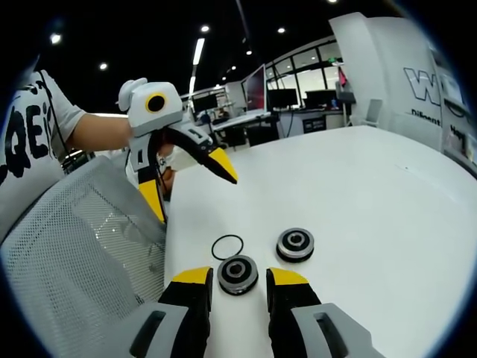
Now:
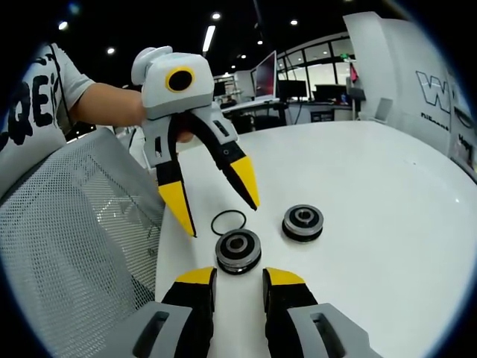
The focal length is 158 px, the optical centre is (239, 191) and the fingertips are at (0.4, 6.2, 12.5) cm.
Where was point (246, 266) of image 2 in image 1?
[246, 288]
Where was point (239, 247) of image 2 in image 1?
[238, 273]
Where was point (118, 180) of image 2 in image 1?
[117, 205]
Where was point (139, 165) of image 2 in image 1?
[136, 189]
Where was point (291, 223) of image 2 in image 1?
[284, 247]
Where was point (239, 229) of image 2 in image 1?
[237, 255]
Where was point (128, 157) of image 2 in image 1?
[126, 184]
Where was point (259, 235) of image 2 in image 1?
[255, 260]
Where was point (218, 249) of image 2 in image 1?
[220, 274]
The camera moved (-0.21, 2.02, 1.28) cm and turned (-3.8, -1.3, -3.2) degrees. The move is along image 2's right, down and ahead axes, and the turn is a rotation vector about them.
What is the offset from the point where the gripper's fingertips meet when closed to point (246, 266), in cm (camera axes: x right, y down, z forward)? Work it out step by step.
In image 1: (246, 288)
Lens distortion: too large to triangulate
Depth ≈ 12.4 cm
Right of the camera ≈ 0.6 cm
Down from the camera ≈ 6.4 cm
Offset = (right, down, depth) − fingertips = (0.6, 6.4, 12.4) − (0.4, 6.2, 12.5) = (0.2, 0.2, -0.1) cm
Between the fingers? yes
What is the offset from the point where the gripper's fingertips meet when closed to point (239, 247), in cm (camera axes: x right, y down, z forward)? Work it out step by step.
In image 1: (238, 273)
Lens distortion: too large to triangulate
Depth ≈ 13.3 cm
Right of the camera ≈ 0.0 cm
Down from the camera ≈ 5.0 cm
Offset = (right, down, depth) − fingertips = (0.0, 5.0, 13.3) − (0.4, 6.2, 12.5) = (-0.4, -1.2, 0.8) cm
Between the fingers? maybe
